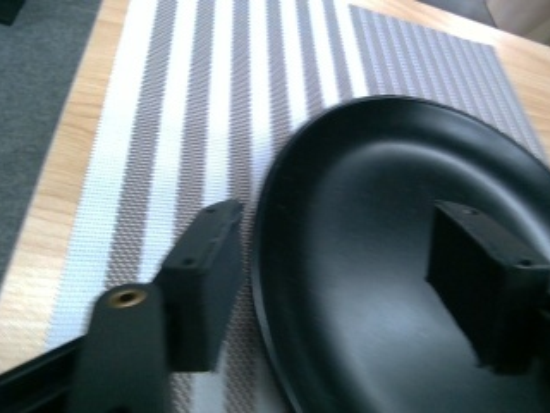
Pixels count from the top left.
i need the depth for the point at (64, 162)
(A) 16.6cm
(B) 7.8cm
A
Give me the range from the camera to the point at (48, 162).
(A) 5.0cm
(B) 7.4cm
(C) 16.4cm
(D) 11.0cm
C
From the camera's point of view, is the point at (42, 50) or the point at (533, 231) farther away?
(A) the point at (42, 50)
(B) the point at (533, 231)
A
camera to the point at (138, 97) distance pls
(A) 19.2cm
(B) 11.0cm
(C) 6.3cm
(D) 33.5cm
A
distance from camera to the point at (215, 267)?
(A) 16.9cm
(B) 7.8cm
B
Distance between the point at (215, 267) and the point at (533, 231) please
(A) 10.2cm
(B) 20.9cm
B
Checking: how far is the point at (110, 64) from my camera right now?
(A) 11.5cm
(B) 19.8cm
B
Any idea how far the point at (48, 162) is from the point at (138, 97)?
(A) 11.1cm
(B) 5.3cm
B
